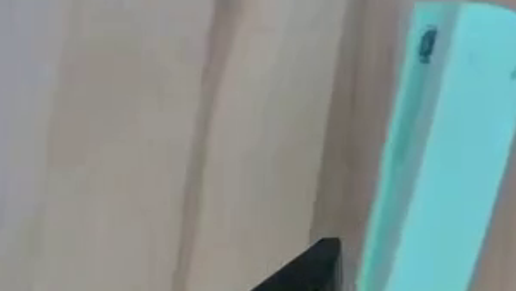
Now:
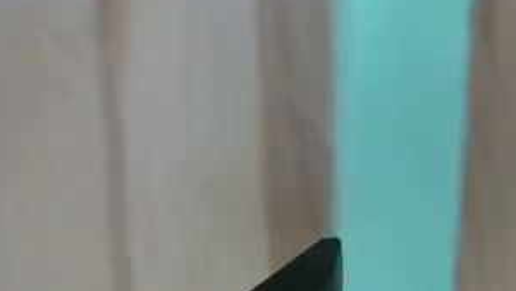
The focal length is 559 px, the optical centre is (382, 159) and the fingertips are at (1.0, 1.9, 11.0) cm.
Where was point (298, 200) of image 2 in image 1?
[342, 215]
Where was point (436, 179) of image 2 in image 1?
[476, 217]
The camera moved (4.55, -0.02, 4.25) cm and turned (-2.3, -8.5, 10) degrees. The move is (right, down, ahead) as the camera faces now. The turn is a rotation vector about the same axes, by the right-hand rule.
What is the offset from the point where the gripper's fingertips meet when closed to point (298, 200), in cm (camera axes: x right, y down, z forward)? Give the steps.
In image 1: (342, 215)
Lens distortion: small
Corrected for the turn = (342, 215) rotated by (2.3, 8.5, -10) degrees = (433, 191)
Disparity in x = 433 − 298 = 135 px
Pixels from centre = 433 − 382 = 51 px
Depth = (focal length × move right − pixels from centre × move ahead) / disparity = (559 × 4.55 − 51 × 4.25) / 135 = (2543.45 − 216.75) / 135 = 2326.7 / 135 = 17.2 cm
Right of the camera = (x − centre x) × depth / focal length = (298 − 382) × 17.2 / 559 = -2.6 cm
Down from the camera = (y − centre y) × depth / focal length = (200 − 159) × 17.2 / 559 = 1.3 cm
Offset = (right, down, depth) − fingertips = (-2.6, 1.3, 17.2) − (1.0, 1.9, 11.0) = (-3.6, -0.6, 6.2) cm
Between the fingers? no
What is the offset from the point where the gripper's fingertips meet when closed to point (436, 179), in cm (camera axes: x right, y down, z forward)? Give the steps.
In image 1: (476, 217)
Lens distortion: small
Corrected for the turn = (476, 217) rotated by (2.3, 8.5, -10) degrees = (570, 171)
Disparity in x = 570 − 436 = 134 px
Pixels from centre = 570 − 382 = 188 px
Depth = (focal length × move right − pixels from centre × move ahead) / disparity = (559 × 4.55 − 188 × 4.25) / 134 = (2543.45 − 799) / 134 = 1744.45 / 134 = 13.0 cm
Right of the camera = (x − centre x) × depth / focal length = (436 − 382) × 13.0 / 559 = 1.3 cm
Down from the camera = (y − centre y) × depth / focal length = (179 − 159) × 13.0 / 559 = 0.5 cm
Offset = (right, down, depth) − fingertips = (1.3, 0.5, 13.0) − (1.0, 1.9, 11.0) = (0.3, -1.4, 2.0) cm
Between the fingers? no
